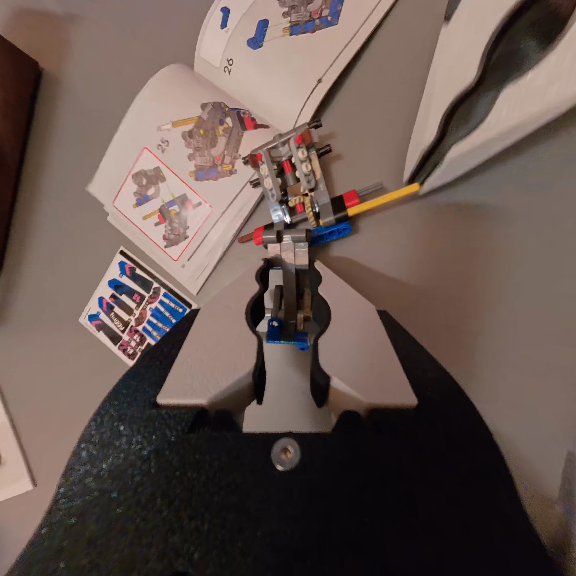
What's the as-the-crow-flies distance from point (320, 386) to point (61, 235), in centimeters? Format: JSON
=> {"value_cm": 26.5}
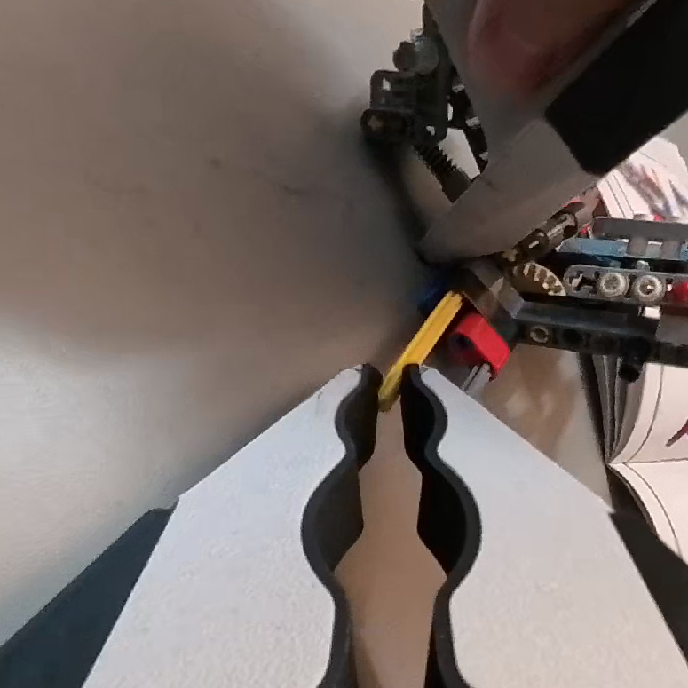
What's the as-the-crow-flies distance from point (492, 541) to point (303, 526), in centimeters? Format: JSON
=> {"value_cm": 2.4}
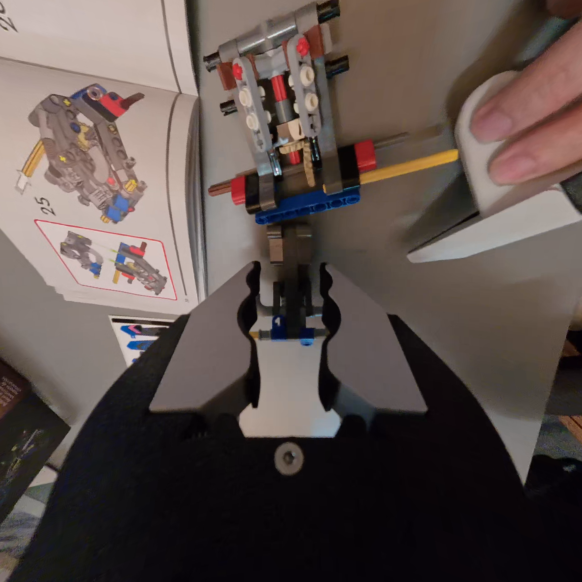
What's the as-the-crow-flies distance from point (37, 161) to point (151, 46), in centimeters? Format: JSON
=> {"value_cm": 7.3}
